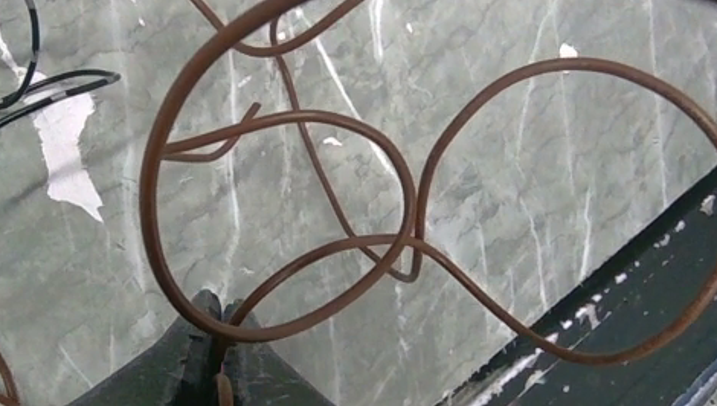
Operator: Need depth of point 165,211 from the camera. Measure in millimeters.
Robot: 164 mm
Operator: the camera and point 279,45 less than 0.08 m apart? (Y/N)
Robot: N
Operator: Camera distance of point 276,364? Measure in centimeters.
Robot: 10.0 cm
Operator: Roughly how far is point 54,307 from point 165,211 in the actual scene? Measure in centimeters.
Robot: 3.6 cm
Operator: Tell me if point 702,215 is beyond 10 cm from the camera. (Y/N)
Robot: Y
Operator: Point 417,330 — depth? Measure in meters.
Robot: 0.208 m
